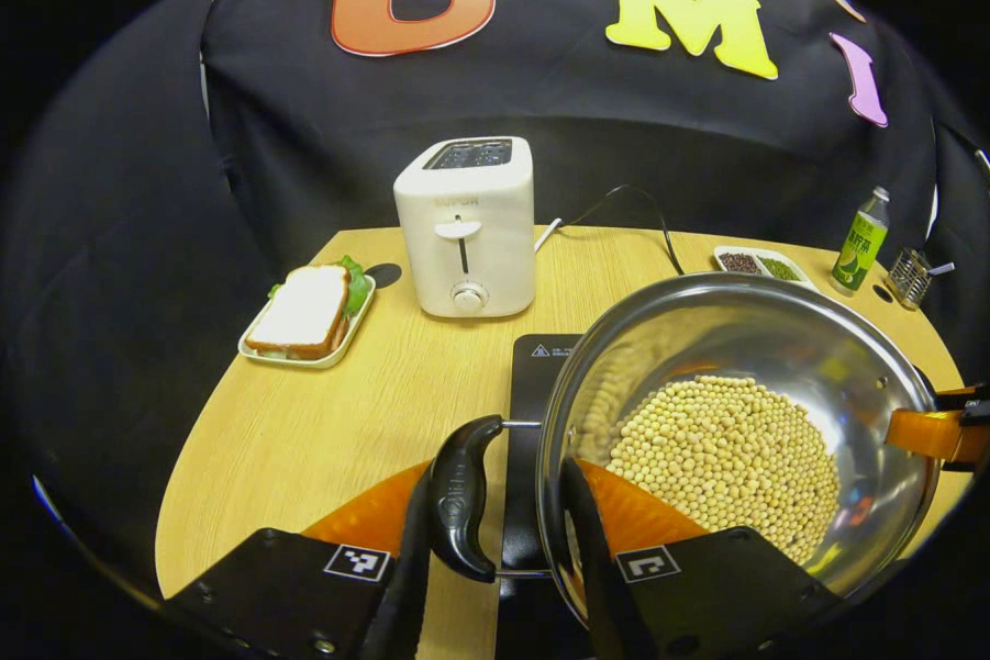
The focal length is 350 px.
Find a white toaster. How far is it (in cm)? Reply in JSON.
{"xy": [466, 211], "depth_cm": 26.2}
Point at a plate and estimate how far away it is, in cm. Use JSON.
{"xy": [251, 354], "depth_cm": 28.2}
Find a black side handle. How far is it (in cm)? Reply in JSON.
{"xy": [456, 493], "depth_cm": 11.2}
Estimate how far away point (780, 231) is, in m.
0.558
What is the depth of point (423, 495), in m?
0.110
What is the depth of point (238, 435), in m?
0.227
